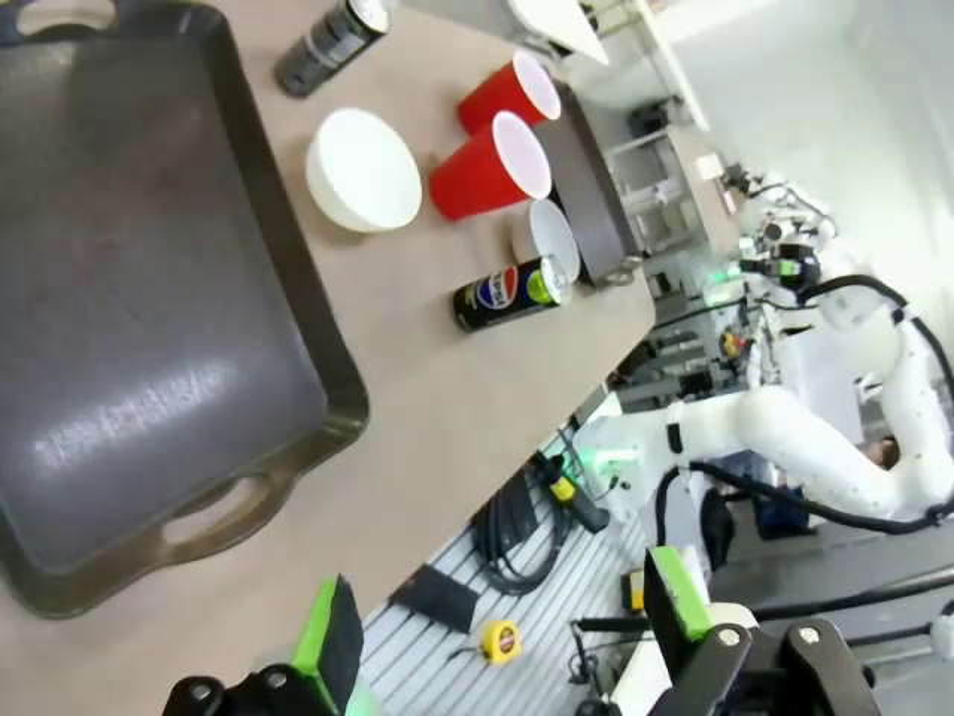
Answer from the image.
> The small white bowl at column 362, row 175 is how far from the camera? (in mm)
426 millimeters
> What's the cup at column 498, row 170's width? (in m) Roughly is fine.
0.08 meters
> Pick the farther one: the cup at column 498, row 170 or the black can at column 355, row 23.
the cup
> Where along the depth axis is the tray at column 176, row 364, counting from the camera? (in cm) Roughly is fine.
31 centimeters
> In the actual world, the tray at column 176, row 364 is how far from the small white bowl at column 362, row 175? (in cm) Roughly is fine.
22 centimeters
